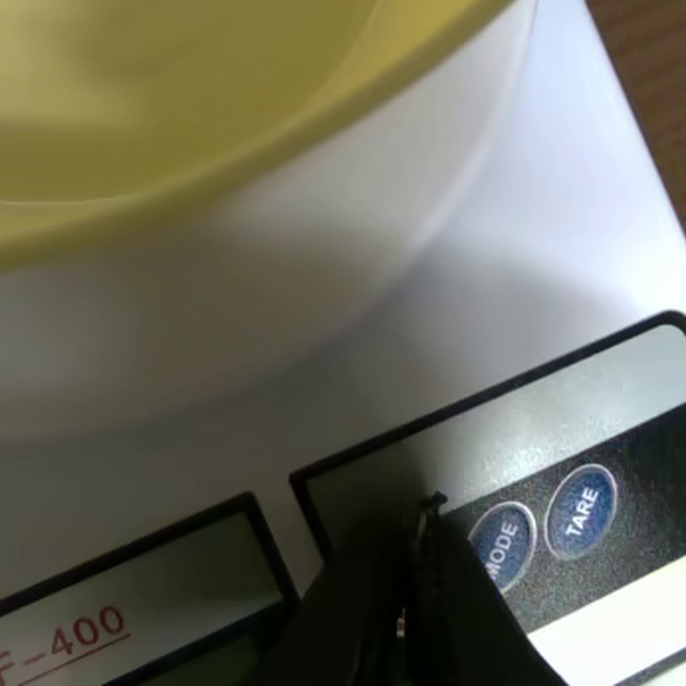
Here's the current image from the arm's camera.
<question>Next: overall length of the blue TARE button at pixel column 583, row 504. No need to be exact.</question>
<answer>I'd put the blue TARE button at pixel column 583, row 504 at 15mm.</answer>
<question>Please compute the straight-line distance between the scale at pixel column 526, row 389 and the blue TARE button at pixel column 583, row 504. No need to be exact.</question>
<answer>They're about 21mm apart.</answer>
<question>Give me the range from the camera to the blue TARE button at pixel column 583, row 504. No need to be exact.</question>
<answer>The blue TARE button at pixel column 583, row 504 sits about 101mm away.</answer>
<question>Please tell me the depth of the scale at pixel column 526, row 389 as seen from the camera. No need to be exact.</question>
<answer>It's 99mm away.</answer>
